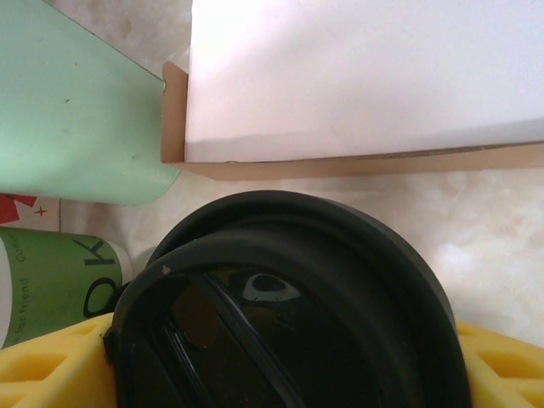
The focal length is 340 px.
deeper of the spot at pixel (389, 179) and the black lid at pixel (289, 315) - the spot at pixel (389, 179)
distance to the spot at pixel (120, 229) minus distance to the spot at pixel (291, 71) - 9 centimetres
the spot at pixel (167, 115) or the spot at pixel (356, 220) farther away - the spot at pixel (167, 115)
